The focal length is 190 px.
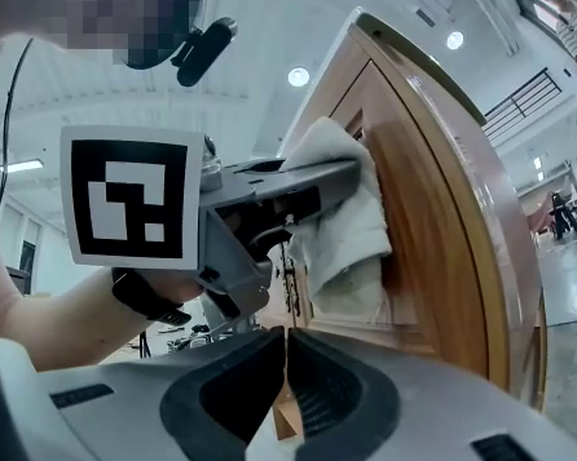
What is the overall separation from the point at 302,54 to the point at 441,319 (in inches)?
221.42

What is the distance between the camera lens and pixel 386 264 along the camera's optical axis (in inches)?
5.92

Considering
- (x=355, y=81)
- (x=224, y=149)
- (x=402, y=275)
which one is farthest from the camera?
(x=224, y=149)

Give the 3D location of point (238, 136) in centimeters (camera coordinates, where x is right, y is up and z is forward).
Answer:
(-82.0, 156.6, 299.3)

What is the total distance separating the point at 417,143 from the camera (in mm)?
113

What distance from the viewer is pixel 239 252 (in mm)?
101

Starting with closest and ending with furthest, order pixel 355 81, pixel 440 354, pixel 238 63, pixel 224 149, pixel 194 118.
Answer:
pixel 440 354, pixel 355 81, pixel 238 63, pixel 194 118, pixel 224 149

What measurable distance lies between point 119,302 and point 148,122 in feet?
11.498

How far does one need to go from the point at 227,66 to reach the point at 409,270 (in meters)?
2.831

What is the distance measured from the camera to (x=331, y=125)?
0.479 feet

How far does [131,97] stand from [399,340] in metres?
3.316

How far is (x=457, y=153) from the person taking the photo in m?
0.091

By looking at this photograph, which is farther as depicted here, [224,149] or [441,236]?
[224,149]

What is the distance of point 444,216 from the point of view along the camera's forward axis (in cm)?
9.9

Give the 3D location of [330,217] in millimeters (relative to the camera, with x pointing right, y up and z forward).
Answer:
(32, 10, 148)

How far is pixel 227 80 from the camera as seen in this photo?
2100 millimetres

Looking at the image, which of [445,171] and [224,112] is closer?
[445,171]

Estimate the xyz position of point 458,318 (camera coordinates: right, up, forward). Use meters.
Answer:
(0.099, -0.051, 0.087)

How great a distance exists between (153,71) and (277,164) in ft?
9.743

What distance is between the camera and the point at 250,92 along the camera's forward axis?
2.250 metres

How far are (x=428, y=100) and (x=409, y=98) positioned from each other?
16 mm

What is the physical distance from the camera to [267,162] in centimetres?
16.5

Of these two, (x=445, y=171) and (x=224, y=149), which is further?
(x=224, y=149)
